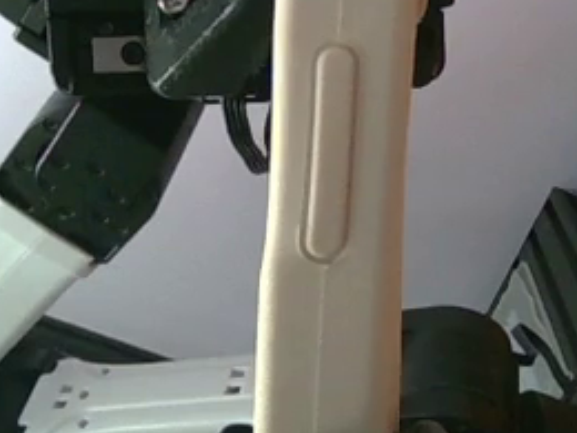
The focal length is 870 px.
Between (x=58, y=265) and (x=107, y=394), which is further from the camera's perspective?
(x=107, y=394)

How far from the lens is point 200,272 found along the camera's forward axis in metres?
0.757

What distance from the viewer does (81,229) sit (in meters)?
0.348

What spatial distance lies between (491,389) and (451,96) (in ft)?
1.105

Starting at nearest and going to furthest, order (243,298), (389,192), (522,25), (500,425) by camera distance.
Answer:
(389,192) < (500,425) < (522,25) < (243,298)

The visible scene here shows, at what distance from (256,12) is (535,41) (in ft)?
1.791

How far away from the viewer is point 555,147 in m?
0.696

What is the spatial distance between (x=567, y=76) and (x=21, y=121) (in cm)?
43.7

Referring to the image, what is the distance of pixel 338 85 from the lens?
7.3 cm

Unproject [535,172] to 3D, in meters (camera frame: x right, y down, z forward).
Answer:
(0.204, -0.037, 0.708)

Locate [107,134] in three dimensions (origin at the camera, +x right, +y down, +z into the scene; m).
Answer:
(-0.064, -0.029, 0.309)

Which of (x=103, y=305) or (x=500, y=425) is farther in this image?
(x=103, y=305)

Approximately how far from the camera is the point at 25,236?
36.1 cm

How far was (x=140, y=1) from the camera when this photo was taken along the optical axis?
0.214m

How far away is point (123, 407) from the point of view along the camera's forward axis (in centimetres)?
44.5

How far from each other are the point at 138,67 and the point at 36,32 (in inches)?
3.73

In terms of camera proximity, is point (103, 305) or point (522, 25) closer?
point (522, 25)

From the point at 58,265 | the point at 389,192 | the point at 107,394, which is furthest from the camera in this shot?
the point at 107,394

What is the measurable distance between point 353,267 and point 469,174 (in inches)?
25.84

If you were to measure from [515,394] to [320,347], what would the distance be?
14.57 inches

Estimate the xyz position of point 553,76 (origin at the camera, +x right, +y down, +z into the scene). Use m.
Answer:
(0.210, -0.110, 0.672)

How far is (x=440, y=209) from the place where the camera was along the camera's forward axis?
73.2 cm

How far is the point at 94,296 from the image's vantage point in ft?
2.546
